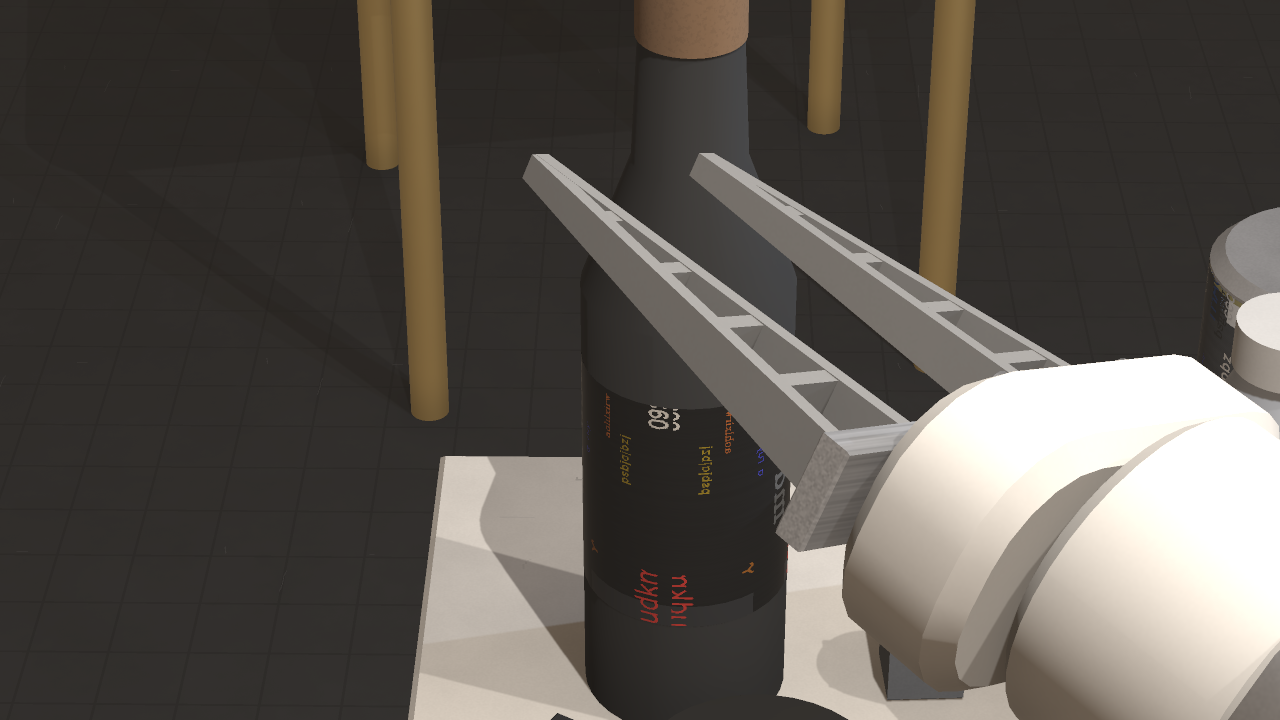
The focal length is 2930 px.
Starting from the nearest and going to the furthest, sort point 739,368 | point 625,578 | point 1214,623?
point 1214,623
point 739,368
point 625,578

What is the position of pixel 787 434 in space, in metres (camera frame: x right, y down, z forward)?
(0.023, 0.011, 0.450)

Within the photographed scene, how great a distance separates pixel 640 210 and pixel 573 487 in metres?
0.201

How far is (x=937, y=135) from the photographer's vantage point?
209.4 cm

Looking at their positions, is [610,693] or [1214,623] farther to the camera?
[610,693]

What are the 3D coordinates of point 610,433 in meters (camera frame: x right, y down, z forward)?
(-0.008, 0.020, 0.814)

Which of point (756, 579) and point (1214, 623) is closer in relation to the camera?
point (1214, 623)

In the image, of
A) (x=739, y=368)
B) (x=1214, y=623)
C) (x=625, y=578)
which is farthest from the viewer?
(x=625, y=578)

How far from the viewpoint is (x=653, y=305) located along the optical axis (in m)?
0.477

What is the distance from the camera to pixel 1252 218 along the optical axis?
0.871 m

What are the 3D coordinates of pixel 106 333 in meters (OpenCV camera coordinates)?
(-0.409, -0.020, 2.250)

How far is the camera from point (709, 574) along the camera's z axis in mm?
830

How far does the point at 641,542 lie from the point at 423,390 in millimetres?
1318

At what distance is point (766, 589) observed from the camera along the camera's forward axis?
0.846 m

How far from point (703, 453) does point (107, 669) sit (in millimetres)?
1173

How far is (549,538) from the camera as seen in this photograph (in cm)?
94.3

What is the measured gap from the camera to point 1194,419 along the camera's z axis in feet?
1.490

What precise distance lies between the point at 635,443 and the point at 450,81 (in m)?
1.816

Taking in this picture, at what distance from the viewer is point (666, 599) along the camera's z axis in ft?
2.740

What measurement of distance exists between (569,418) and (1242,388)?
1.394 meters

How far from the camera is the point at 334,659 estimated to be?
1918 mm

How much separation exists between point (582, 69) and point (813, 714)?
71.52 inches
